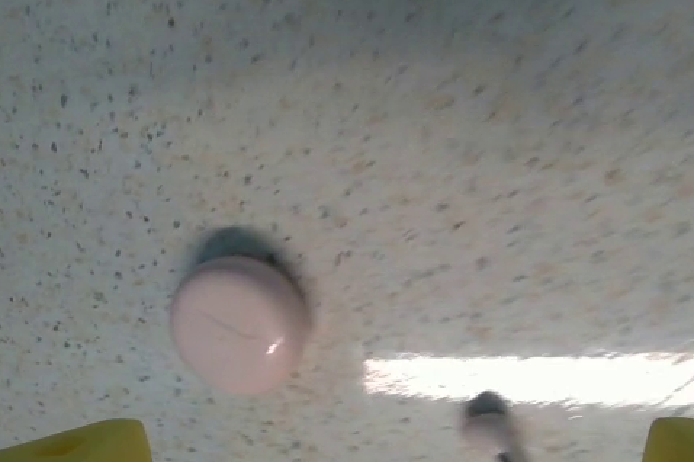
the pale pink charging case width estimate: 4.8 centimeters
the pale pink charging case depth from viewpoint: 18.8 centimeters
